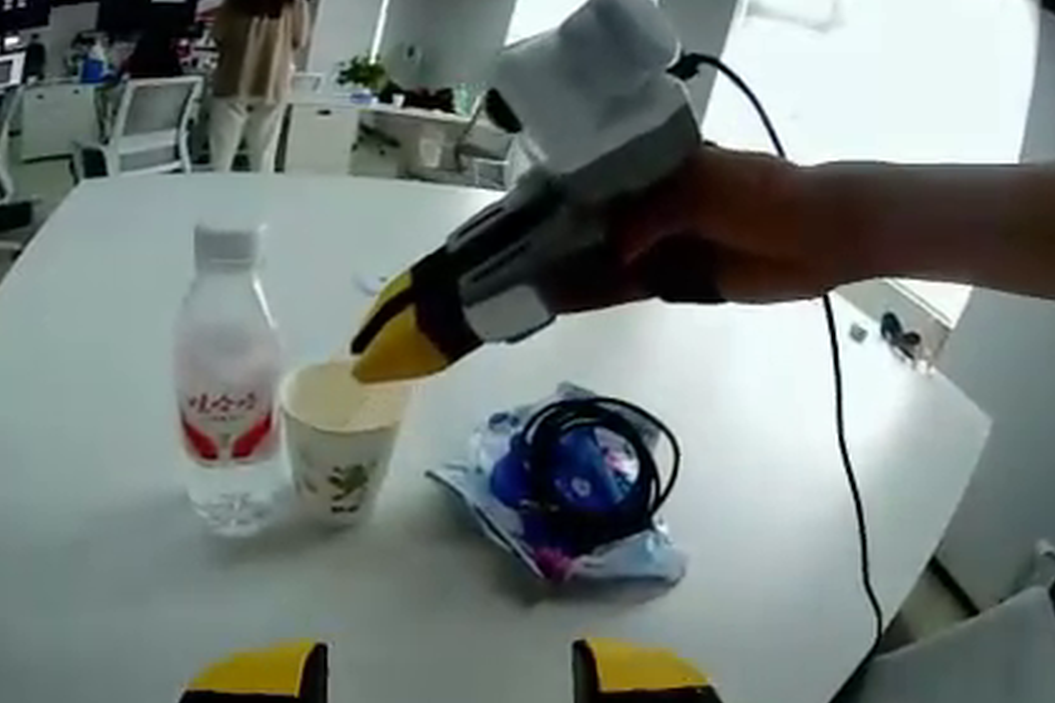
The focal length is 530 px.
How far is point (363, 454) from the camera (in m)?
0.273
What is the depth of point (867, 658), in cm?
28.2
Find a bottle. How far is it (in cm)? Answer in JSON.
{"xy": [225, 354], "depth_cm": 21.5}
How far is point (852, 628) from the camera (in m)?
0.305
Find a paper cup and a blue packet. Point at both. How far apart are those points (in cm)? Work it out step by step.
Paper cup: pixel (353, 442), depth ≈ 26.4 cm
Blue packet: pixel (595, 464), depth ≈ 36.1 cm
Gap in the image plane ≈ 15.1 cm
Depth gap = 36.1 - 26.4 = 9.7 cm
Straight-line distance = √(gap in the image plane² + depth gap²) = √(15.1² + 9.7²) = 17.9 cm
